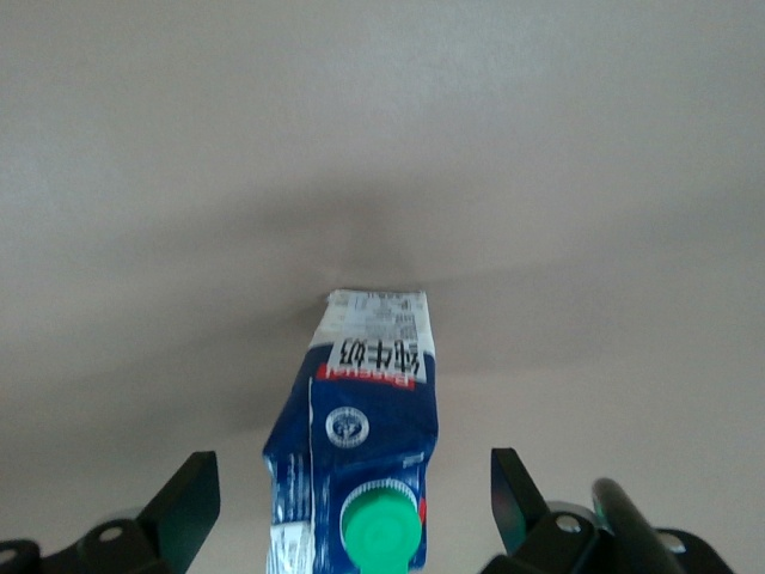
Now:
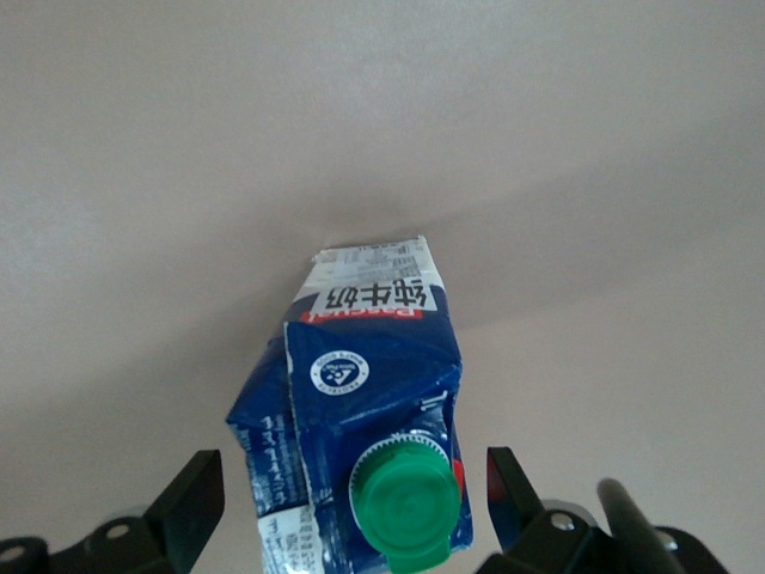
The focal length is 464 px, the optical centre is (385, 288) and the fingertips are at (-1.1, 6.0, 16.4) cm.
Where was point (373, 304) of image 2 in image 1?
[377, 366]
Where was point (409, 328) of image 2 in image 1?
[403, 397]
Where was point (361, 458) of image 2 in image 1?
[354, 496]
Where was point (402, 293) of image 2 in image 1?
[400, 358]
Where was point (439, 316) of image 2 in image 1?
[427, 387]
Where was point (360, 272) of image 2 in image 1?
[367, 323]
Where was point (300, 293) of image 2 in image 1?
[316, 337]
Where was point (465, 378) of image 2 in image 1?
[448, 427]
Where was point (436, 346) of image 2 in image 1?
[421, 416]
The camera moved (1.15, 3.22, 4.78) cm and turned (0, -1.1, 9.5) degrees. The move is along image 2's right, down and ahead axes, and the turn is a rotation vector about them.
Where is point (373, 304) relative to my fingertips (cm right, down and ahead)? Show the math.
Same point in image 1: (377, 366)
Lens distortion: small
With the camera's turn undone = (377, 366) rotated by (0, 1.1, -9.5) degrees = (399, 366)
Disparity in y = 366 - 304 = 62 px
Pixels from centre = 366 - 288 = 78 px
Depth = (focal length * move down - pixels from centre * move ahead) / disparity = (464 * 3.22 - 78 * 4.78) / 62 = (1494.08 - 372.84) / 62 = 1121.24 / 62 = 18.1 cm
Right of the camera = (x - centre x) * depth / focal length = (373 - 385) * 18.1 / 464 = -0.5 cm
Down from the camera = (y - centre y) * depth / focal length = (304 - 288) * 18.1 / 464 = 0.6 cm
From the fingertips = (right, down, depth) - fingertips = (-0.5, 0.6, 18.1) - (-1.1, 6.0, 16.4) = (0.6, -5.4, 1.7) cm
Between the fingers? no
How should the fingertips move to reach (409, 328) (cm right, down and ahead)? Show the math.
Same point in image 1: (403, 397)
Lens distortion: small
With the camera's turn undone = (403, 397) rotated by (0, 1.1, -9.5) degrees = (430, 392)
Disparity in y = 392 - 328 = 64 px
Pixels from centre = 392 - 288 = 104 px
Depth = (focal length * move down - pixels from centre * move ahead) / disparity = (464 * 3.22 - 104 * 4.78) / 64 = (1494.08 - 497.12) / 64 = 996.96 / 64 = 15.6 cm
Right of the camera = (x - centre x) * depth / focal length = (409 - 385) * 15.6 / 464 = 0.8 cm
Down from the camera = (y - centre y) * depth / focal length = (328 - 288) * 15.6 / 464 = 1.3 cm
From the fingertips = (right, down, depth) - fingertips = (0.8, 1.3, 15.6) - (-1.1, 6.0, 16.4) = (1.9, -4.7, -0.8) cm
Between the fingers? no
